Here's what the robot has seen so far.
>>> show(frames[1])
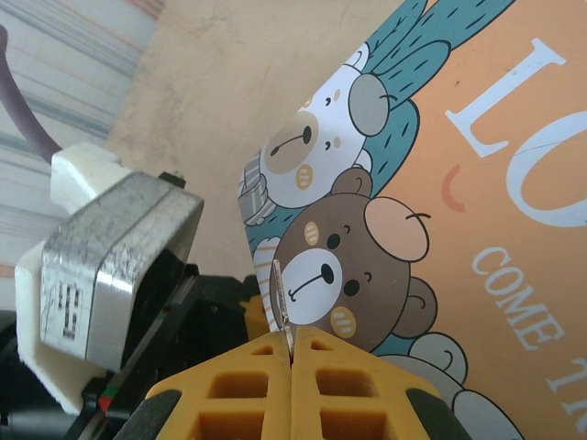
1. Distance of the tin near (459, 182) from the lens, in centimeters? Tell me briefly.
The tin near (459, 182) sits about 9.4 cm away.
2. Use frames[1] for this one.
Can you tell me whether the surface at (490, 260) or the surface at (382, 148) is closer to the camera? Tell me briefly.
The surface at (490, 260) is the nearer one.
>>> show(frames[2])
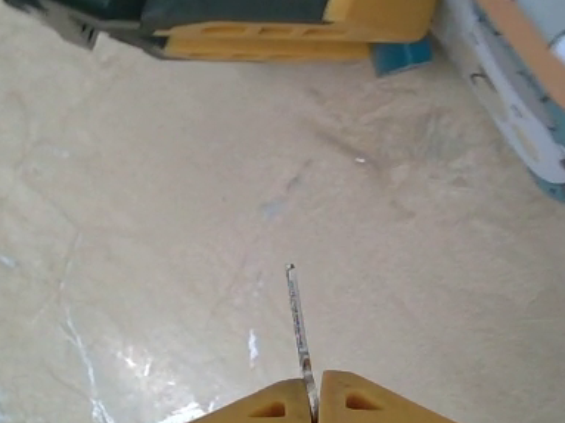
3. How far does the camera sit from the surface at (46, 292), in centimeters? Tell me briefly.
Approximately 22.1 cm.
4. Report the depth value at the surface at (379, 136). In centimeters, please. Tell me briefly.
I'd estimate 18.7 cm.
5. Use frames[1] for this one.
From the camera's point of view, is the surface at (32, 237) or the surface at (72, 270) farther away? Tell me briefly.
The surface at (32, 237).
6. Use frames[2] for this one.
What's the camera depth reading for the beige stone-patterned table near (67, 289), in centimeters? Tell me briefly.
Roughly 21.8 cm.
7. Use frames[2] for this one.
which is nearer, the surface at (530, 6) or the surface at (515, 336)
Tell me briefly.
The surface at (530, 6), it seems.
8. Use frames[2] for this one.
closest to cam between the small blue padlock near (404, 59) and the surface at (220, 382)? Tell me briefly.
It's the small blue padlock near (404, 59).
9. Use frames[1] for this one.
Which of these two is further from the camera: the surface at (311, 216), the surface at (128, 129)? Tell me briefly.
Farther: the surface at (128, 129)
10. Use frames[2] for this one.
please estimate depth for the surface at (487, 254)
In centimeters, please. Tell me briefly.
Its depth is about 16.5 cm.
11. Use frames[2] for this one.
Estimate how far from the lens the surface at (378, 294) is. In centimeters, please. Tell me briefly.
I'd say 17.4 cm.
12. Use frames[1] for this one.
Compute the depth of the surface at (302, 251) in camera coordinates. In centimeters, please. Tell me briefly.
The camera is 13.0 cm from the surface at (302, 251).
